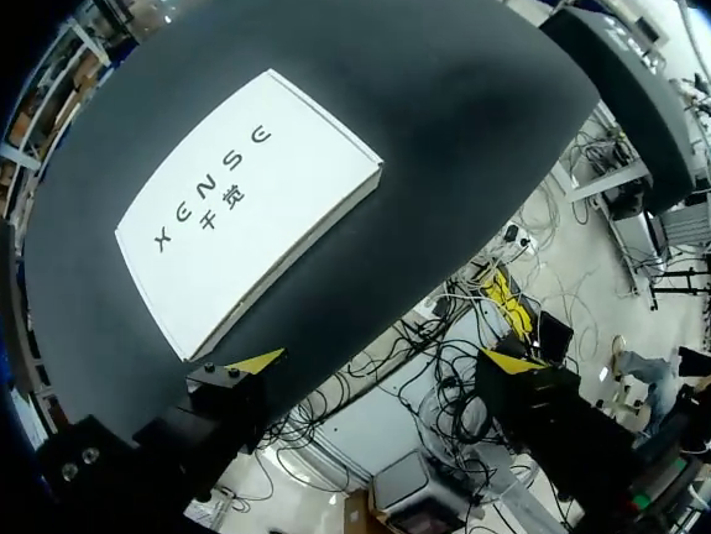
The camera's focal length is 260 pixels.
Prompt: Okay, pixel [433, 119] versus pixel [571, 229]: which one's closer to the camera?
Response: pixel [433, 119]

Prompt: For pixel [451, 234] and pixel [360, 182], whose distance to the camera is larger?
Response: pixel [451, 234]

Prompt: camera to pixel [521, 372] distance pls
Response: 7.1 cm

Prompt: What distance separates pixel [191, 169] from the camera?
Response: 15.9 cm

